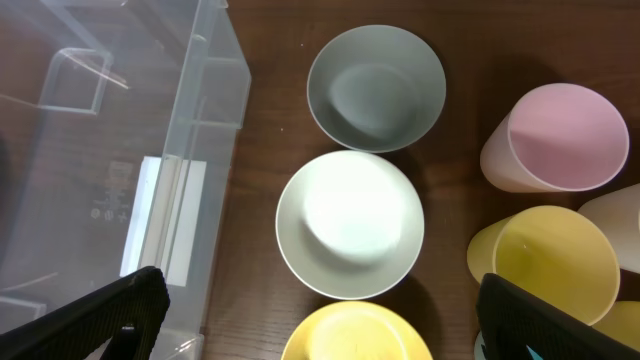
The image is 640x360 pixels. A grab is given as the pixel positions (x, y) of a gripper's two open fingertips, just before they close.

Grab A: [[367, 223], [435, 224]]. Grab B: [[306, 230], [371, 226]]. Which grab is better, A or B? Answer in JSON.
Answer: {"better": "A", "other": "misses"}

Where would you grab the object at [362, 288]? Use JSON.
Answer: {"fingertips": [[369, 218], [426, 203]]}

